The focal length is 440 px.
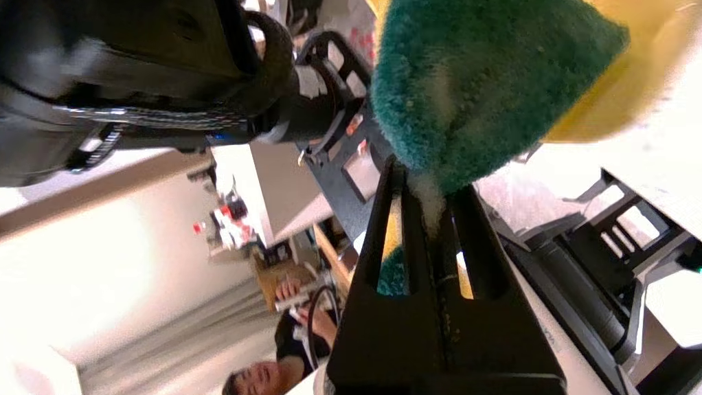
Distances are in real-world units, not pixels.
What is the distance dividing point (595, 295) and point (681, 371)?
662 mm

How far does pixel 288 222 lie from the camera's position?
170.2cm

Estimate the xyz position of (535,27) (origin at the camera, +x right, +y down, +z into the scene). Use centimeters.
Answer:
(3.8, -3.6, 8.9)

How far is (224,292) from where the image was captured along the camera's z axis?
4.806 m

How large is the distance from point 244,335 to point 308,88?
451.2cm

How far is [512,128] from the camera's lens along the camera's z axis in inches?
3.70

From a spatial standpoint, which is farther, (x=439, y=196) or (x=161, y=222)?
(x=161, y=222)

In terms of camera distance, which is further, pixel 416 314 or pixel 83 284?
pixel 83 284

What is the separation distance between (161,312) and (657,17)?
16.134 feet

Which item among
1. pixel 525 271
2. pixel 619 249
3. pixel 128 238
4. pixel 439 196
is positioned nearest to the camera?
pixel 439 196

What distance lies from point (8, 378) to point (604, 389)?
14.668ft

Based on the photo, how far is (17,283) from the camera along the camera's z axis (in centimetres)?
356.1

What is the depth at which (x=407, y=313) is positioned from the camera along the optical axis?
0.079 m

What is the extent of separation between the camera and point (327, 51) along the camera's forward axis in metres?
0.514

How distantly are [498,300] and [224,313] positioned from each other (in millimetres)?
4994

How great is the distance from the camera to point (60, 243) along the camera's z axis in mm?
3540

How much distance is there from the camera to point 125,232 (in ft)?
12.351

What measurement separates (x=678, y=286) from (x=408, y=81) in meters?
1.090

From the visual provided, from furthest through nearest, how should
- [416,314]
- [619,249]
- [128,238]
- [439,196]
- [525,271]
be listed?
[128,238] > [619,249] > [525,271] > [439,196] > [416,314]

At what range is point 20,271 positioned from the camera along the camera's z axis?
351.9cm

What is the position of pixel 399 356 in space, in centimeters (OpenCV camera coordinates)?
(0.8, 2.5, 7.2)

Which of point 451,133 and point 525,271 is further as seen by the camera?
point 525,271

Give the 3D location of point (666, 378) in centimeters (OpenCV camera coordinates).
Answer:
(69.2, 39.8, 94.3)
